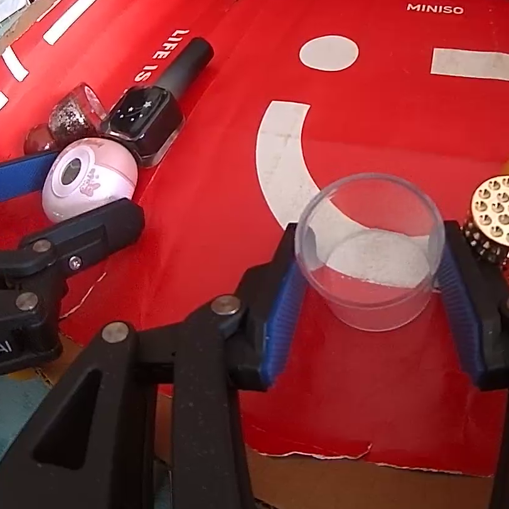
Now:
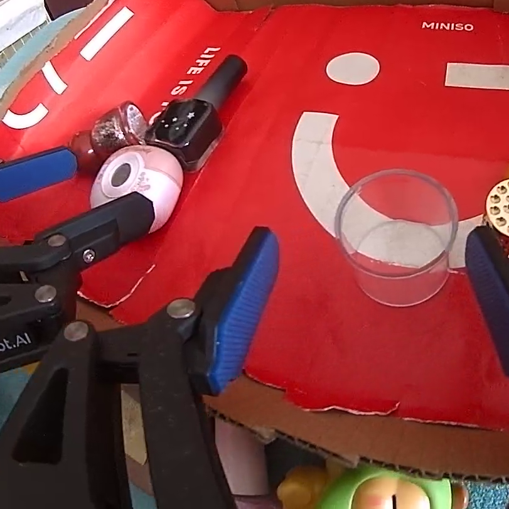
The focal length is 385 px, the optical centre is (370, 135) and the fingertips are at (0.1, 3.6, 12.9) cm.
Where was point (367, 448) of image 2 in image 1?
[332, 504]
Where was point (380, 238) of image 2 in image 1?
[353, 250]
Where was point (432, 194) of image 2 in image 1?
[413, 201]
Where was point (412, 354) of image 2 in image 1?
[386, 388]
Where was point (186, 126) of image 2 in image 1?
[141, 116]
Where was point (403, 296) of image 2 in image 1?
[378, 319]
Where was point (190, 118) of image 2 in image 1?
[146, 108]
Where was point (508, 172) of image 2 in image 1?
[501, 171]
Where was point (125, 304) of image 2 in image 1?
[74, 316]
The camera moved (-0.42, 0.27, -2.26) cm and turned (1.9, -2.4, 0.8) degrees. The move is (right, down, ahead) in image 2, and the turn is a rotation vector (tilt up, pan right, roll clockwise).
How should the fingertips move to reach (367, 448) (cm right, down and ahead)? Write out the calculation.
Match in image 1: (332, 504)
Lens distortion: too large to triangulate
Depth: about 7.0 cm
Right of the camera: about -0.1 cm
Down from the camera: about 7.5 cm
From the fingertips = (right, down, depth) - fingertips = (-0.1, 7.5, 7.0) - (0.1, 3.6, 12.9) = (-0.2, 3.9, -5.9) cm
Between the fingers? no
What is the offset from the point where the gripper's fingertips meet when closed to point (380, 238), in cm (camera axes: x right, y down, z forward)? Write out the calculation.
Match in image 1: (353, 250)
Lens distortion: small
Corrected for the turn = (353, 250) rotated by (-1.9, 2.4, -0.8) degrees = (371, 264)
Disparity in y = 264 - 238 = 26 px
Pixels from centre = 264 - 135 = 129 px
Depth = (focal length * move down - pixels from centre * move ahead) / disparity = (385 * 0.27 - 129 * (-2.26)) / 26 = (103.95 - (-291.54)) / 26 = 395.49 / 26 = 15.2 cm
Right of the camera = (x - centre x) * depth / focal length = (380 - 370) * 15.2 / 385 = 0.4 cm
Down from the camera = (y - centre y) * depth / focal length = (238 - 135) * 15.2 / 385 = 4.1 cm
From the fingertips = (right, down, depth) - fingertips = (0.4, 4.1, 15.2) - (0.1, 3.6, 12.9) = (0.3, 0.5, 2.3) cm
Between the fingers? no
